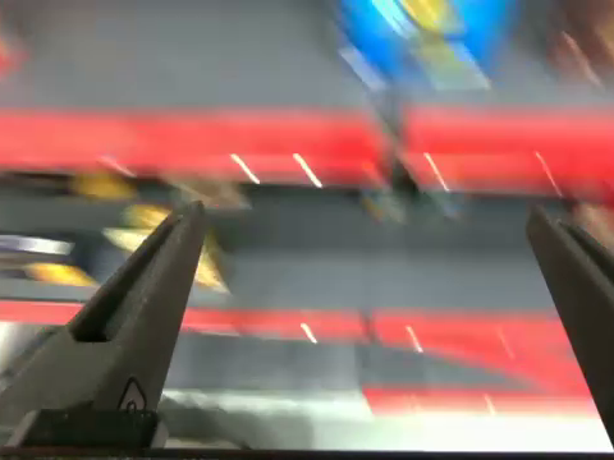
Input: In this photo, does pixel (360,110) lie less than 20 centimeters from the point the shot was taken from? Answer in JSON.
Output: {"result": false}
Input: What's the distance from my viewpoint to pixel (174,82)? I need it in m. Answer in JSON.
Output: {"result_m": 0.325}
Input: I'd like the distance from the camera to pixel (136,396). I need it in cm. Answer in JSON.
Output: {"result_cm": 8.6}
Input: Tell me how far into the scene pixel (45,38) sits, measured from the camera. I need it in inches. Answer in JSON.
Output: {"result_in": 14.5}
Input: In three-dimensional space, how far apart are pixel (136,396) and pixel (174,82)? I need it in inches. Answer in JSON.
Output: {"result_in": 11.3}
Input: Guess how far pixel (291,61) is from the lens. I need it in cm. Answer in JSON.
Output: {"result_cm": 32.4}
